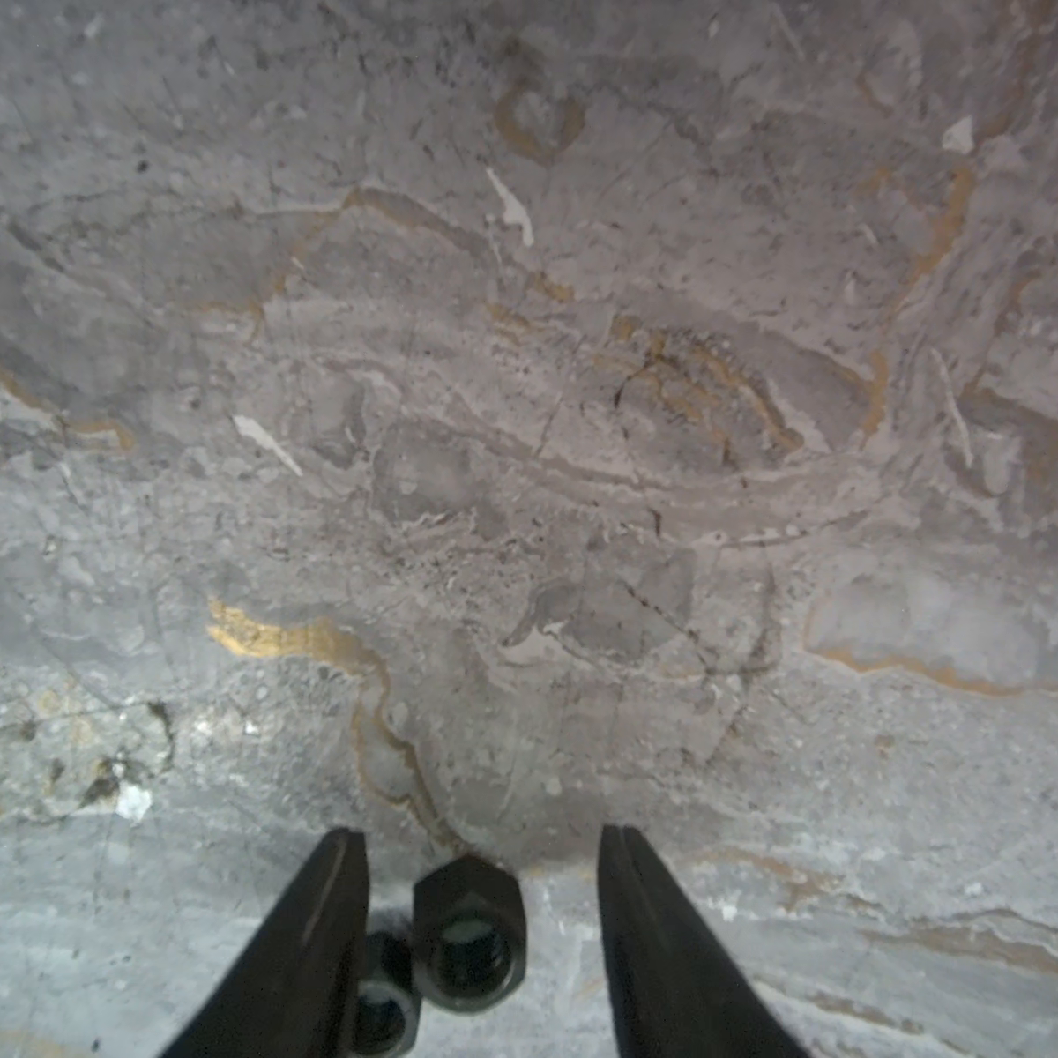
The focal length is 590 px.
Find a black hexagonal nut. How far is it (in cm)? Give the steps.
Position in the image: (465, 916)
Edges: (412, 934), (525, 934)
Size in the image = 525 - 412 = 113 px
Physical size ≈ 2.1 cm
Distance = focal length * physical size / size in the image = 590 * 2.1 / 113 = 11.0 cm
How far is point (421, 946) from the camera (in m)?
0.11
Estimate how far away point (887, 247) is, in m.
0.11
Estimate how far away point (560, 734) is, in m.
0.12
